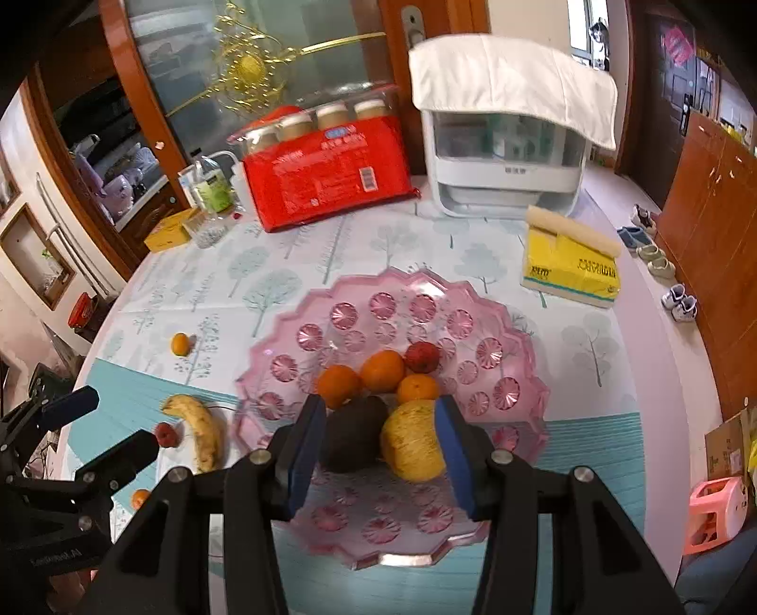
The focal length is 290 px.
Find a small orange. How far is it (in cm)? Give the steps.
Position in the image: (419, 385)
Endpoints: (397, 390), (437, 385)
Apparent span = sqrt((437 - 397)^2 + (390 - 385)^2) = 40 px
Real span ≈ 3.8 cm
Distance from the camera = focal length * real span / apparent span = 290 * 3.8 / 40 = 27.6 cm
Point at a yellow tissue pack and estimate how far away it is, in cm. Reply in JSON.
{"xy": [558, 265], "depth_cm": 29.5}
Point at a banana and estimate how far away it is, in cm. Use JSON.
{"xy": [182, 406], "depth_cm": 29.2}
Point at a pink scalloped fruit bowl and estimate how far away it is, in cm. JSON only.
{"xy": [369, 517], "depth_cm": 19.6}
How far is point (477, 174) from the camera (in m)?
0.36
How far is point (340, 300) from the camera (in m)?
0.31
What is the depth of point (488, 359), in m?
0.26
